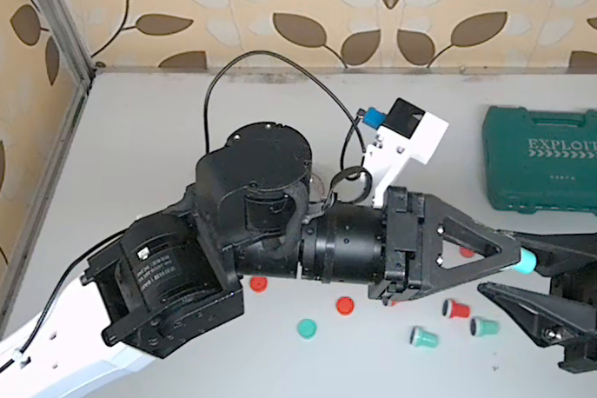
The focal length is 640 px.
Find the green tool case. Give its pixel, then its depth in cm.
(591, 162), 103.8 cm
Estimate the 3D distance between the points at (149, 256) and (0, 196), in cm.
71.7
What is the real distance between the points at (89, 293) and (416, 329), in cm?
57.4
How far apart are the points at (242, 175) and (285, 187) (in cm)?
2.6
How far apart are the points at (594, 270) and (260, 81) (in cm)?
84.8
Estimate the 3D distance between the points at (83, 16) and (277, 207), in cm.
93.7
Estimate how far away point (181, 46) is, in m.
1.23
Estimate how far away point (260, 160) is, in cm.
39.2
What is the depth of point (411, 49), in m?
1.23
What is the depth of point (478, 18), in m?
1.17
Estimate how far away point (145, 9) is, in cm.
114.6
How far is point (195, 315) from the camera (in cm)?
40.3
